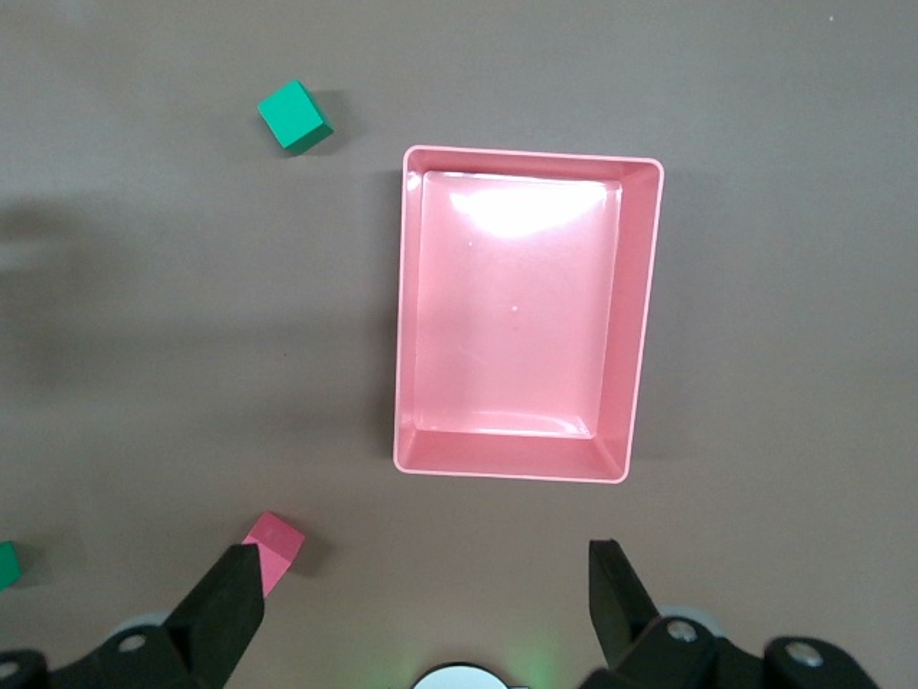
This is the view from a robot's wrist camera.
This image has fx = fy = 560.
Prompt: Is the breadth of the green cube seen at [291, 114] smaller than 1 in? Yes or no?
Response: No

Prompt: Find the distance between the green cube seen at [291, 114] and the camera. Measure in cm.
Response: About 55.0 cm

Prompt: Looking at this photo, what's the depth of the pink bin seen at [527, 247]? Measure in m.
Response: About 0.619 m

